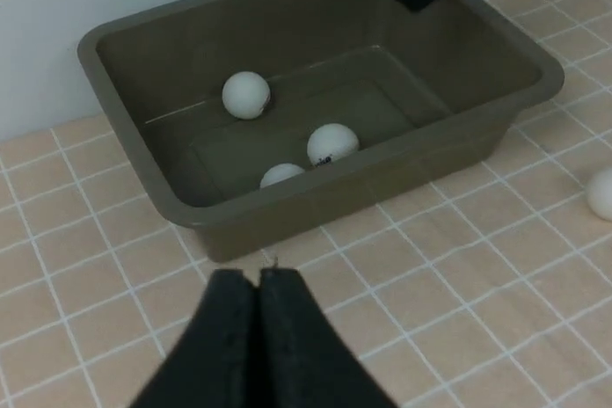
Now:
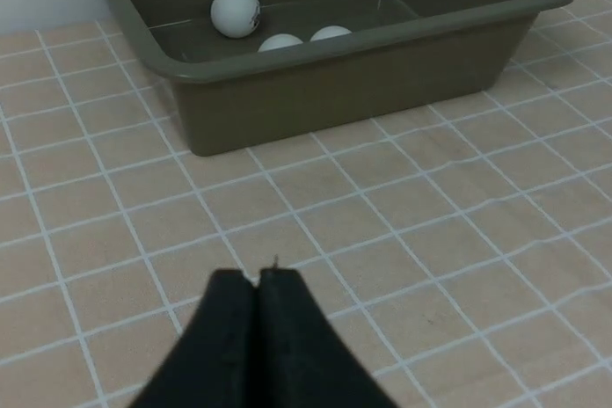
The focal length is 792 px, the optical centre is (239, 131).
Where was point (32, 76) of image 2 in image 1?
[54, 184]
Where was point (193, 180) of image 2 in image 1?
hidden
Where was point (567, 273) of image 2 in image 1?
[567, 366]
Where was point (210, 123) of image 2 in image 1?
[225, 242]
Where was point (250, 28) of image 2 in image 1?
[260, 112]
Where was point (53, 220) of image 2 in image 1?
[89, 349]
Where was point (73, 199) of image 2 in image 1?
[105, 323]
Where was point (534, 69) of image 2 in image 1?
[529, 129]
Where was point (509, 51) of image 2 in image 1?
[503, 131]
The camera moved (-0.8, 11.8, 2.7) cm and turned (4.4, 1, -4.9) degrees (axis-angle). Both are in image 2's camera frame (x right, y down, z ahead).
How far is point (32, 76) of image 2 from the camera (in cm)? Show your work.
In image 1: (54, 184)
Lens distortion: small
With the camera's turn undone = (54, 184) rotated by (-4.4, -1, 4.9) degrees = (31, 229)
Disparity in y = 229 - 76 = 153 px
Pixels from centre = 229 - 131 = 98 px
Depth = (focal length * move down - pixels from centre * move ahead) / disparity = (792 * 11.8 - 98 * 2.7) / 153 = (9345.6 - 264.6) / 153 = 9081 / 153 = 59.4 cm
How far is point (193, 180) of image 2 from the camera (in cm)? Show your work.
In image 1: hidden, so can't triangulate
Estimated depth: about 50.6 cm
